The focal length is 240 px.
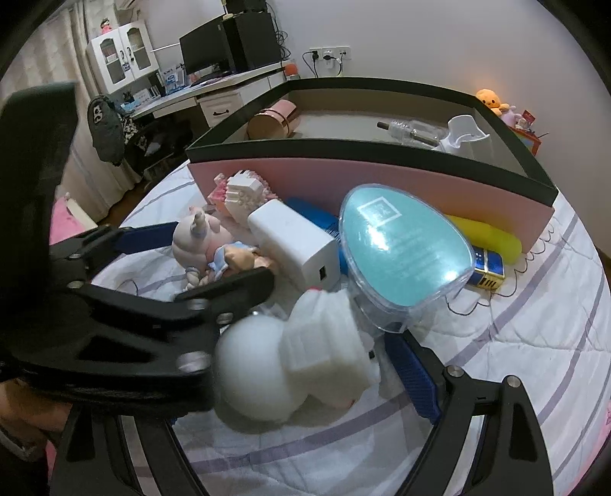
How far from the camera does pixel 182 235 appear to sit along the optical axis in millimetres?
127

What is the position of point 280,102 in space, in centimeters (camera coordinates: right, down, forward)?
(-2.3, -18.0, 22.3)

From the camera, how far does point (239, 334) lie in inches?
3.28

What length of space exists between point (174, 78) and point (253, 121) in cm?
215.2

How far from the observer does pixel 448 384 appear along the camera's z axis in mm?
63

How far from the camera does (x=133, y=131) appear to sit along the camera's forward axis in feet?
3.930

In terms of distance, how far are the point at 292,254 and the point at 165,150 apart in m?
1.846

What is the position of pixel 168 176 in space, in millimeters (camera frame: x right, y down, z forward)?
(-175, -113, 262)

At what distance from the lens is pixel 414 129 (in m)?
0.180

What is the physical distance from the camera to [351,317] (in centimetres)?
7.3

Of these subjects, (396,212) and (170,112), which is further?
(170,112)

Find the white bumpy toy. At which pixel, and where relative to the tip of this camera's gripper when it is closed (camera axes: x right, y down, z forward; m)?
(297, 366), offset (-0.002, -0.003, -0.058)

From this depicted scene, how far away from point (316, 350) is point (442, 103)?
34.0 centimetres

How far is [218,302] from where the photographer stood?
8.8cm

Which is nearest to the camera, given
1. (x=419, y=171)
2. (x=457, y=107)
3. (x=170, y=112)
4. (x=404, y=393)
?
(x=404, y=393)

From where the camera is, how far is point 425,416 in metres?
0.062

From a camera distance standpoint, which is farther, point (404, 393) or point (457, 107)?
point (457, 107)

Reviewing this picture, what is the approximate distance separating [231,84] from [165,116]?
0.941m
